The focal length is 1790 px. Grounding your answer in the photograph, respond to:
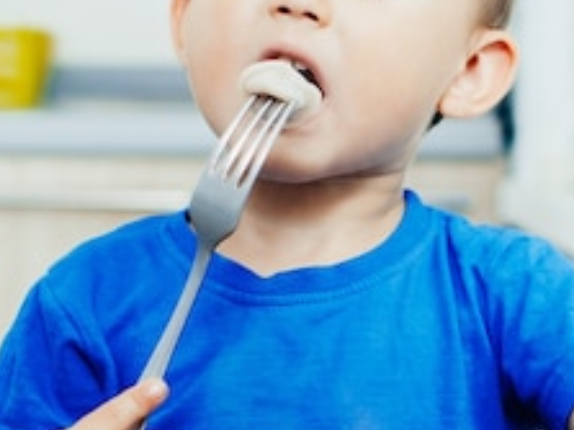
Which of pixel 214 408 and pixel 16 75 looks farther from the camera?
pixel 16 75

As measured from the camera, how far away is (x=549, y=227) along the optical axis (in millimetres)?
2347

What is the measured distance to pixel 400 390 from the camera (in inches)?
42.4

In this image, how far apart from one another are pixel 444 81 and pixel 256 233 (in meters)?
0.15

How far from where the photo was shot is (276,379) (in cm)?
106

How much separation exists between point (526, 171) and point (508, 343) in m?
1.60

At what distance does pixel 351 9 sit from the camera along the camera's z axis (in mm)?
1052

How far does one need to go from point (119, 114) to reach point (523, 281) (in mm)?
1783

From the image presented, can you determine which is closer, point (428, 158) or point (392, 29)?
point (392, 29)

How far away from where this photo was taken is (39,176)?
2749mm

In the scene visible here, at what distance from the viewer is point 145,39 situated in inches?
133

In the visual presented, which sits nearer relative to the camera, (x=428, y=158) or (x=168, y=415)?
(x=168, y=415)

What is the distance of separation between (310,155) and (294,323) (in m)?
0.10

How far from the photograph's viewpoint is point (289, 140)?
1.05 meters

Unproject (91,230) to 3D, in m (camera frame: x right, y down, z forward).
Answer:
(-0.29, 0.02, 2.73)

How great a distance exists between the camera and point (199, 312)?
3.58ft

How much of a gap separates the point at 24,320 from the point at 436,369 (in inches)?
10.1

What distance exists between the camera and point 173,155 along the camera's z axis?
273cm

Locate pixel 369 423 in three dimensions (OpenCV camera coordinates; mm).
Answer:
(49, 123, 1062)

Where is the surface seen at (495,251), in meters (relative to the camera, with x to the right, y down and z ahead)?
(0.13, 0.02, 1.13)

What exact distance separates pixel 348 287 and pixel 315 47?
0.16 meters
